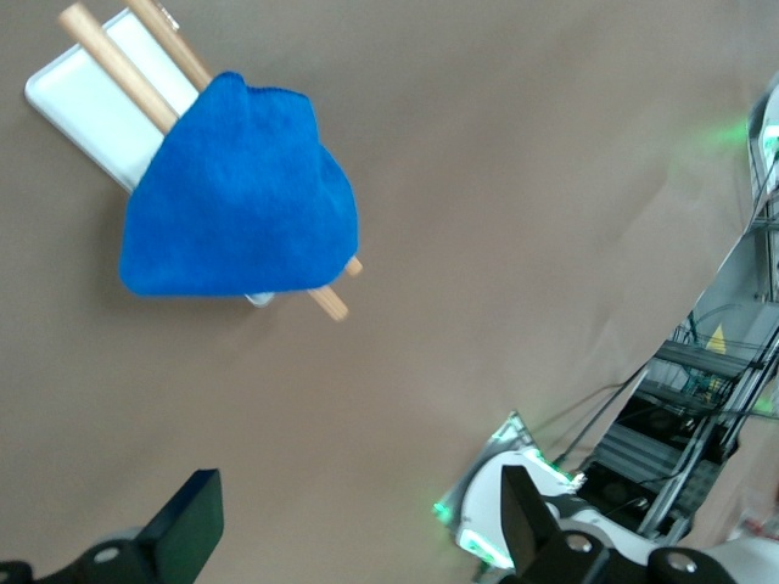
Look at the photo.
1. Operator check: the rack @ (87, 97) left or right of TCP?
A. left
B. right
A
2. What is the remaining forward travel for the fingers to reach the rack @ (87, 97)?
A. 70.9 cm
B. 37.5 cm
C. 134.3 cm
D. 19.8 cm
D
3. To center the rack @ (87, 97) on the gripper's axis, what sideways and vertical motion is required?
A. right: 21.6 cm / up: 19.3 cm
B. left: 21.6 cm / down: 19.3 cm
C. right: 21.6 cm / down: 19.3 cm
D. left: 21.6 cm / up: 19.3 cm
D
